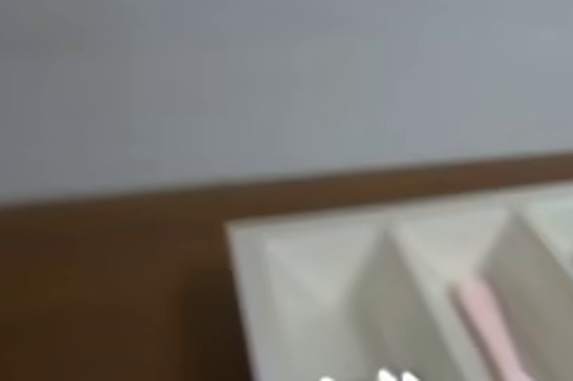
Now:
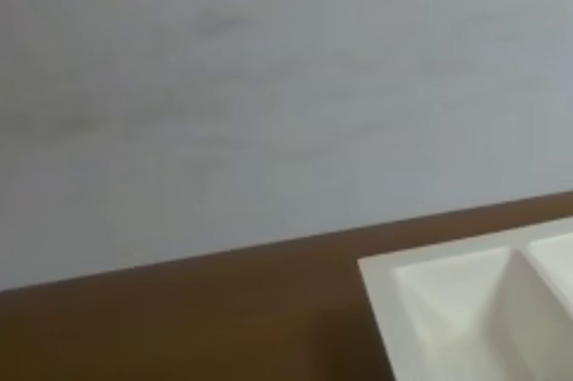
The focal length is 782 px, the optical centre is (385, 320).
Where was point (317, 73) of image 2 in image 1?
[200, 18]
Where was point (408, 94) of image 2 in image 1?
[294, 50]
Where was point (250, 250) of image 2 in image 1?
[120, 194]
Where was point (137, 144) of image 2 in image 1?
[1, 73]
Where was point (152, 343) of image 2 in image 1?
[9, 291]
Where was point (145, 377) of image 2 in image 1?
out of view
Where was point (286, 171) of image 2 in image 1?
[162, 116]
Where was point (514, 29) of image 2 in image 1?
out of view
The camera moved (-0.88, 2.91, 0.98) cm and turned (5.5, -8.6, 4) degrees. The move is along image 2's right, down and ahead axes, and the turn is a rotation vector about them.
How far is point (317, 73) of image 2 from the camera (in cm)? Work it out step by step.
Same point in image 1: (200, 18)
Lens distortion: small
With the camera's turn undone = (200, 18) rotated by (-5.5, 8.6, -4) degrees = (307, 117)
Disparity in y = 117 - 73 = 44 px
Pixels from centre = 117 - 320 = -203 px
Depth = (focal length × move down - pixels from centre × move ahead) / disparity = (782 × 2.91 - (-203) × 0.98) / 44 = (2275.62 - (-198.94)) / 44 = 2474.56 / 44 = 56.2 cm
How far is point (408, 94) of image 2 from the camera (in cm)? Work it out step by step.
Same point in image 1: (294, 50)
Lens distortion: small
With the camera's turn undone = (294, 50) rotated by (-5.5, 8.6, -4) degrees = (397, 136)
Disparity in y = 136 - 94 = 42 px
Pixels from centre = 136 - 320 = -184 px
Depth = (focal length × move down - pixels from centre × move ahead) / disparity = (782 × 2.91 - (-184) × 0.98) / 42 = (2275.62 - (-180.32)) / 42 = 2455.94 / 42 = 58.5 cm
